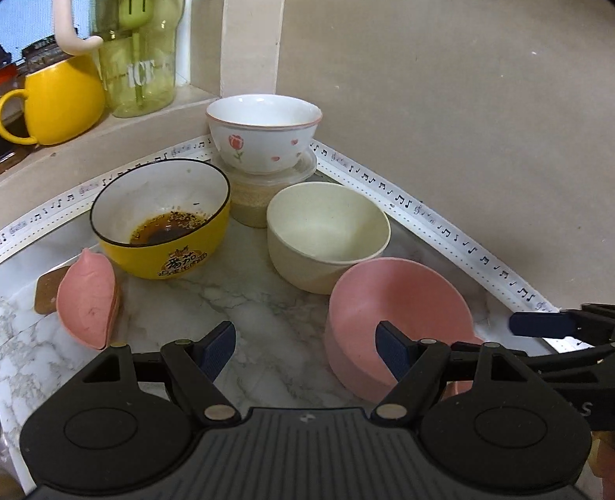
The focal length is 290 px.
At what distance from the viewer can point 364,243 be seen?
11.21 inches

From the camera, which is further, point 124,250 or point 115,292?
point 115,292

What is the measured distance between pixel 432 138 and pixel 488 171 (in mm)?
58

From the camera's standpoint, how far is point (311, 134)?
260mm

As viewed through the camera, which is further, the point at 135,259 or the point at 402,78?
the point at 402,78

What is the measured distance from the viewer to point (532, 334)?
0.476ft

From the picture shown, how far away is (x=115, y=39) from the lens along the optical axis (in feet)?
0.608

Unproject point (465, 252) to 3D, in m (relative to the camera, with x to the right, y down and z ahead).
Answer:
(0.147, 0.002, 0.245)

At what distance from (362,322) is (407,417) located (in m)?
0.178

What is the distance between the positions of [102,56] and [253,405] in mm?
348

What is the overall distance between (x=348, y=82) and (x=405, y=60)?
0.230 ft

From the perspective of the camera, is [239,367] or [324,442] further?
[239,367]

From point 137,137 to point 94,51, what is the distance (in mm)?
109

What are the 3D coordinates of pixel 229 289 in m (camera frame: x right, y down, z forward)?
(-0.071, 0.036, 0.259)

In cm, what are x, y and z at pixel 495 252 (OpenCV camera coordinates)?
(17.0, 0.2, 22.6)

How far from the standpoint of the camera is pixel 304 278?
0.242 metres

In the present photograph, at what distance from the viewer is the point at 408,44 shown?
0.196m

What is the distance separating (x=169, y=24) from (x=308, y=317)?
1.103 ft

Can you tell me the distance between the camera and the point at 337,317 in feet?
0.669

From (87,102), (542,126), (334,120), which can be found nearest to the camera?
(542,126)

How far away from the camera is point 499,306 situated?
22.3 centimetres

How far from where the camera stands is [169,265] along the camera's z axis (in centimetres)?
20.7

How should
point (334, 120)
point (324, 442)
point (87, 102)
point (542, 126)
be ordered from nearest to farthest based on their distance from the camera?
point (324, 442)
point (542, 126)
point (87, 102)
point (334, 120)
